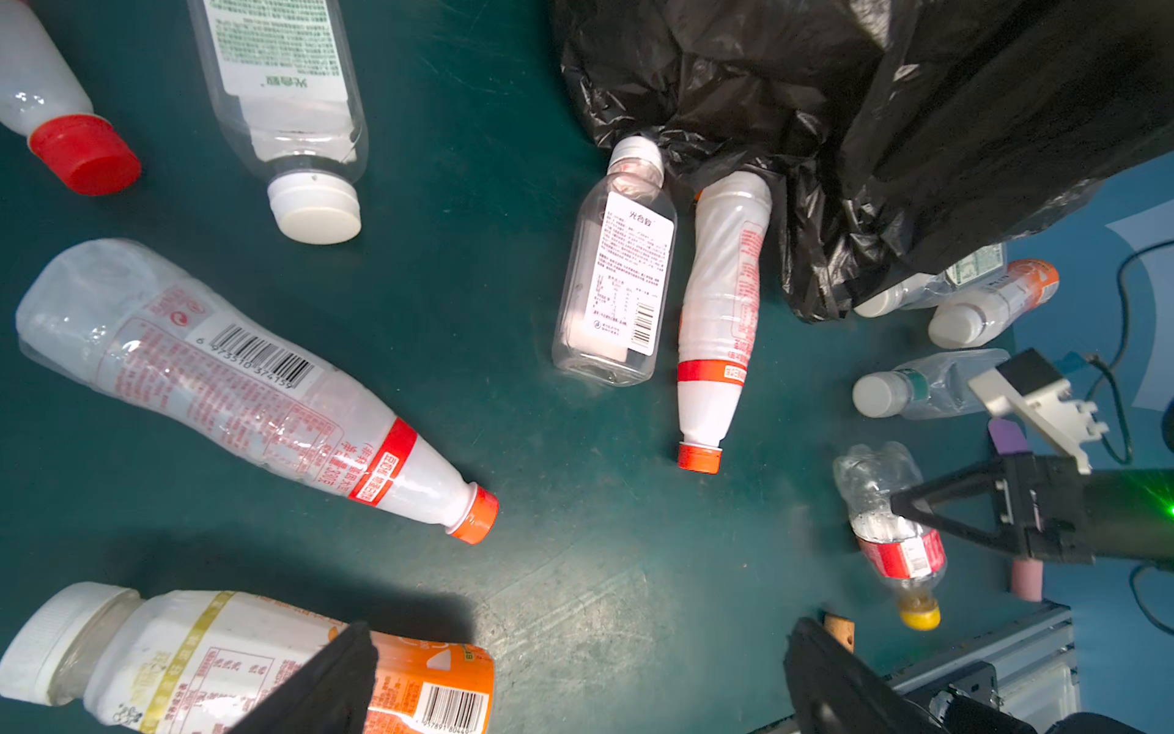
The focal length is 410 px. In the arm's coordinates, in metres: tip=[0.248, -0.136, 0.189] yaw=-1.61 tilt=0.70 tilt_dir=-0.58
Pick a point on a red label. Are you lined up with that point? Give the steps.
Red label: pixel (389, 460)
Going straight down, the gripper lands at: (471, 523)
Offset right in the picture ≈ -0.043 m
Offset up in the picture ≈ 0.033 m
Picture right, in the arm's axes = (cos(yaw), sin(yaw)) = (cos(-1.61), sin(-1.61)) = (-0.039, -0.999)
Picture up, in the arm's axes = (-sin(yaw), cos(yaw)) = (0.999, -0.039)
Move = offset right × picture right + offset up × picture up = -0.043 × (-0.039, -0.999) + 0.033 × (0.999, -0.039) = (0.035, 0.042) m
New position = tip + move = (0.248, -0.136) + (0.035, 0.042) = (0.283, -0.094) m
Length of the move = √(0.035² + 0.042²) = 0.055 m
Lined up (within 0.02 m)? 0.055 ≥ 0.02, so no
